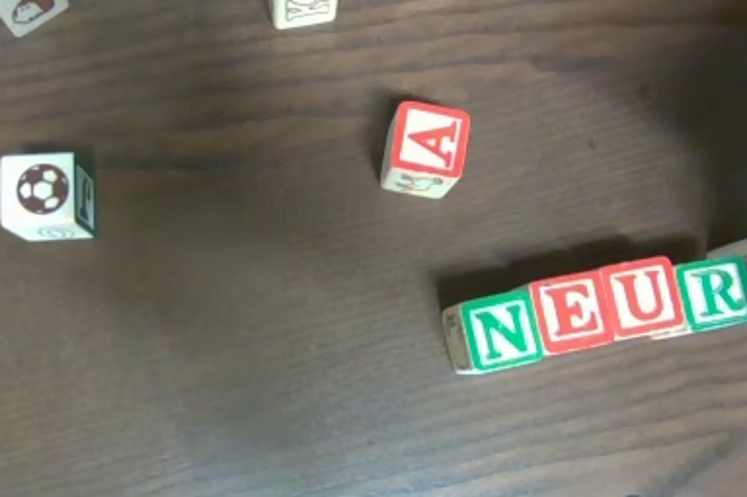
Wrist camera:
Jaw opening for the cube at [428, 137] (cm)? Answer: Looks like 3.3 cm.
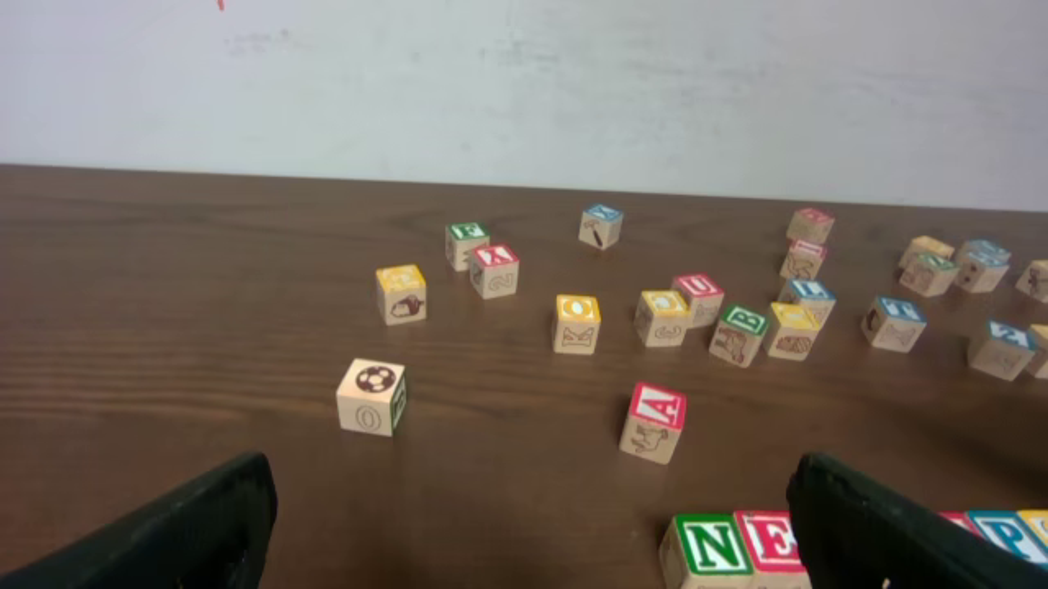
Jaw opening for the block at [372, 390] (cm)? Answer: Looks like 3.7 cm.
